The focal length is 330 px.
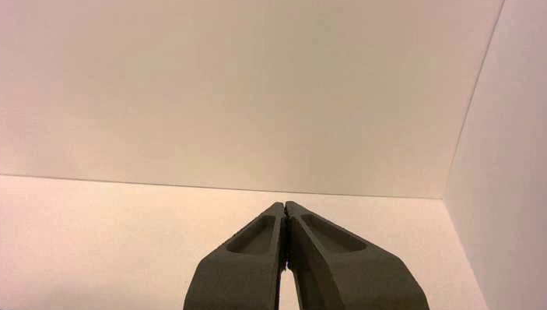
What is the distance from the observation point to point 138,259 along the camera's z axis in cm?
58.6

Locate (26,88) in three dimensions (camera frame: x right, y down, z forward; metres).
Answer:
(-0.502, -0.136, 0.657)

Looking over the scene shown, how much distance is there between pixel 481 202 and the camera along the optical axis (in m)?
0.55

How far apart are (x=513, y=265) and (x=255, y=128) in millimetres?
462

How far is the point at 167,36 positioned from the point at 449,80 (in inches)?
19.30

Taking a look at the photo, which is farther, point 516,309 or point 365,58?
point 365,58

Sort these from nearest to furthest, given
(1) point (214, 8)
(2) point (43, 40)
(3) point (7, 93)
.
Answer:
(1) point (214, 8)
(2) point (43, 40)
(3) point (7, 93)

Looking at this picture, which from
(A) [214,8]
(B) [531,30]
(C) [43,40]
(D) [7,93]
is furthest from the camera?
(D) [7,93]

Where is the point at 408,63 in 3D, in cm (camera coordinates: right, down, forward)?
(22.5, -15.4, 55.7)

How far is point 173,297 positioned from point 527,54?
0.63 m

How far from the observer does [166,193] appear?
73.3 cm

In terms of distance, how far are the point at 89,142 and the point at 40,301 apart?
0.33 meters

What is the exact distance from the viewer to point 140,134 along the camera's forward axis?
2.252 ft

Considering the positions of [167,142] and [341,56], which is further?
[167,142]

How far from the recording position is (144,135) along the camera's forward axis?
0.69 m

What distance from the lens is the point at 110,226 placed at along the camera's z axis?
65.3cm

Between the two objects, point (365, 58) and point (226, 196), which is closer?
point (365, 58)

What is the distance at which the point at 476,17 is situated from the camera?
0.52 meters

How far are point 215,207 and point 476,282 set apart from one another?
486 mm

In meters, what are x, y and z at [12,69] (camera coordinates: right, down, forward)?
(-0.517, -0.169, 0.638)

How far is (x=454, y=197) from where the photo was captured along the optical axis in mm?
646

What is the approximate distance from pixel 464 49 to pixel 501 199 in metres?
0.24

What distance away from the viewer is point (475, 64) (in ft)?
1.81
